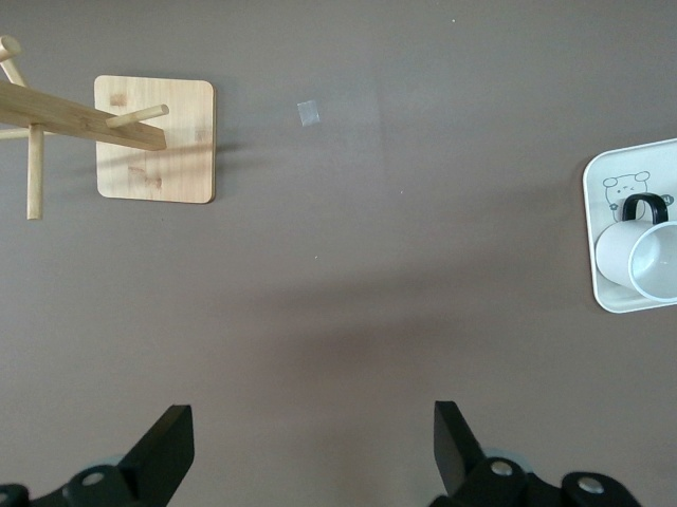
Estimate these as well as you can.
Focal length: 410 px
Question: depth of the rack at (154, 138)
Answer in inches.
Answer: 20.4

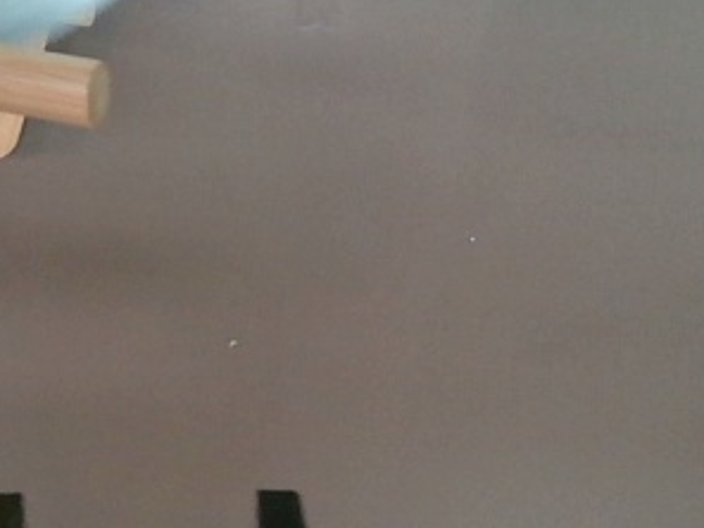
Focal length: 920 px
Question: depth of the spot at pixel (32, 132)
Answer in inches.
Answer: 17.4

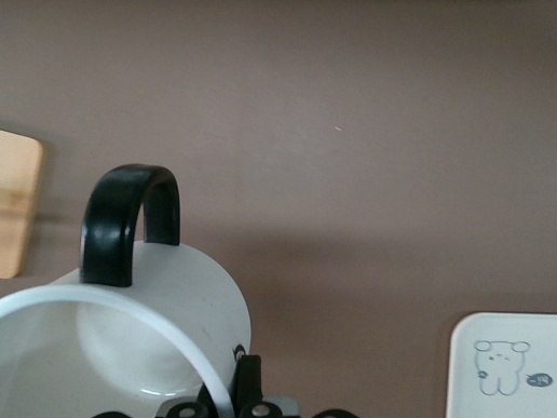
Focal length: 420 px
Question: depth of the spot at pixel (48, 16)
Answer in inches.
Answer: 17.4

